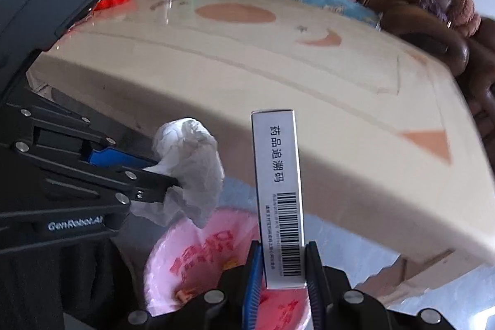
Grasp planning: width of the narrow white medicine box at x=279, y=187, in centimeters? 2.0 centimeters
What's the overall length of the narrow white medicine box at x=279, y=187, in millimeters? 84 millimeters
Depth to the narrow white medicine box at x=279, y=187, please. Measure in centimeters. 11.1 centimeters
